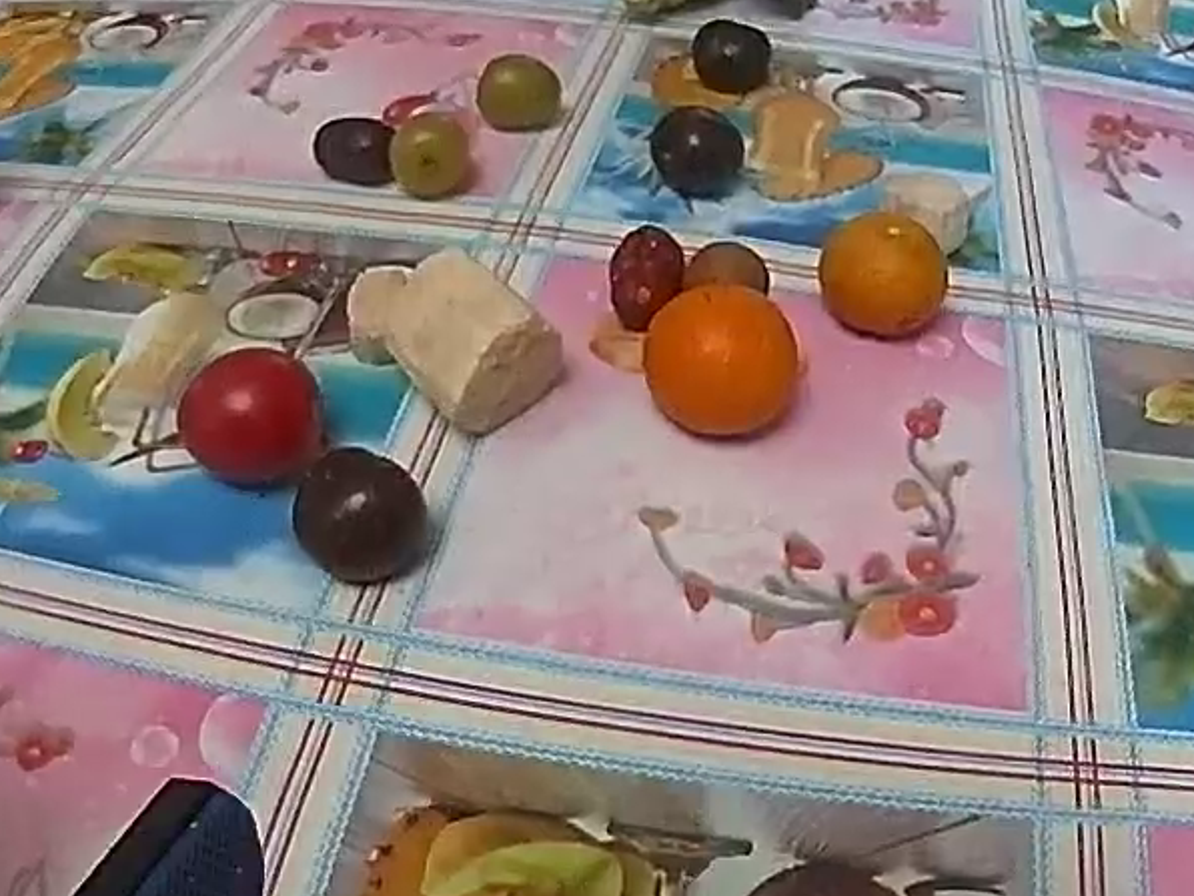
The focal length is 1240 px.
The red tomato @ (251, 419) is fixed in place; which horizontal direction should the orange @ (718, 347) be shifted to reach it?
A: left
B: right
A: left
Based on the photo, is the orange @ (718, 347) too wide to grip with fingers that open to 20 millimeters?
A: Yes
B: No
A: Yes
If the dark wrinkled fruit @ (696, 147) had to go to where the orange @ (718, 347) is, what would the move be in the camera's left/right, up/down and forward/back directions?
A: 10 millimeters to the right, 62 millimeters down, 74 millimeters back
B: 10 millimeters to the right, 62 millimeters up, 74 millimeters back
A: 10 millimeters to the right, 62 millimeters down, 74 millimeters back
